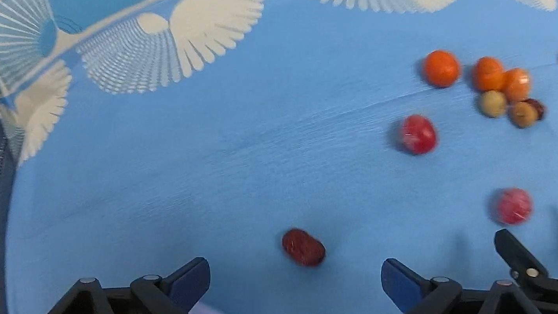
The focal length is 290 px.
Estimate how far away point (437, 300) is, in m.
0.079
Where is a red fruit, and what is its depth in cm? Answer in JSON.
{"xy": [417, 130], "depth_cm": 20.9}
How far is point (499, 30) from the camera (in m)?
0.269
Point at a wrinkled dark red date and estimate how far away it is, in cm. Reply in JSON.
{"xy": [300, 245], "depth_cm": 20.1}
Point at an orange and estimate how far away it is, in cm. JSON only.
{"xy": [441, 68], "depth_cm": 22.7}
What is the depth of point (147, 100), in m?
0.272
